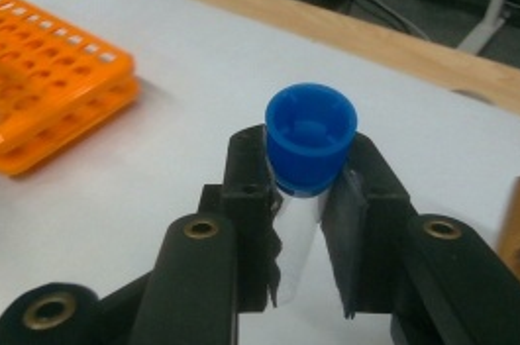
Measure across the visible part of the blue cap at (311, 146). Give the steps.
Physical size ≈ 2.2 cm
Opposite edges: (311, 85), (311, 195)
Size in the image = 195 − 85 = 110 px
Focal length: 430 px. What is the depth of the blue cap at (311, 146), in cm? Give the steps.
Depth = focal length × physical size / size in the image = 430 × 2.2 / 110 = 8.6 cm
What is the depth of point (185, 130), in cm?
33.8
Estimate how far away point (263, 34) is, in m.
0.437
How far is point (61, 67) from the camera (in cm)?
32.5
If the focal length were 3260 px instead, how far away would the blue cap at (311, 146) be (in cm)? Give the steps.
Depth = focal length × physical size / size in the image = 3260 × 2.2 / 110 = 65.2 cm
